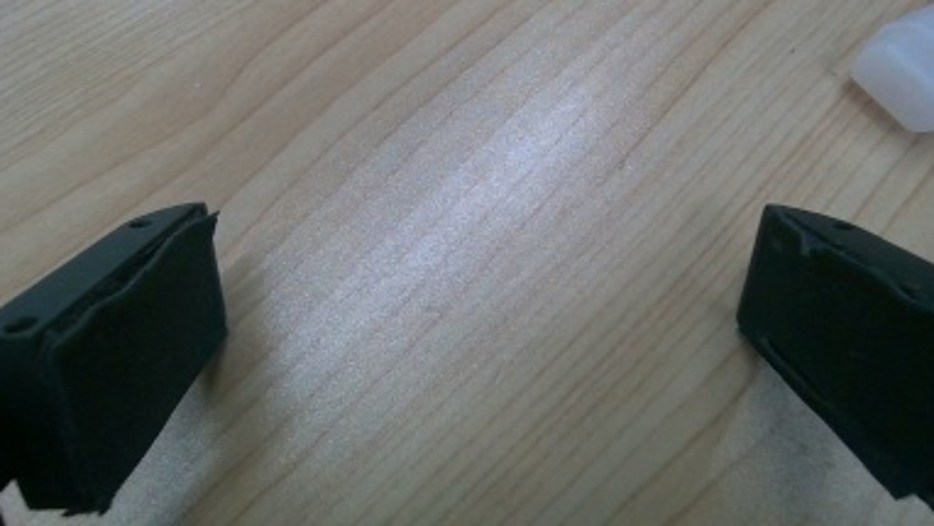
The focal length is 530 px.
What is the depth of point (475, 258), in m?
0.101
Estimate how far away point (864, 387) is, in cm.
6.6
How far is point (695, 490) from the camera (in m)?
0.087
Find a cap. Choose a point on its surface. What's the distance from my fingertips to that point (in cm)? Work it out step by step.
Where the fingertips would meet: at (495, 242), depth ≈ 11.2 cm
Cap: at (920, 59), depth ≈ 10.5 cm
Ahead = object depth − fingertip depth = 10.5 − 11.2 = -0.7 cm
Right of the fingertips ≈ 8.4 cm
Down from the fingertips ≈ -3.6 cm
Total distance = √(ahead² + right² + down²) = √((-0.7)² + 8.4² + (-3.6)²) = 9.2 cm
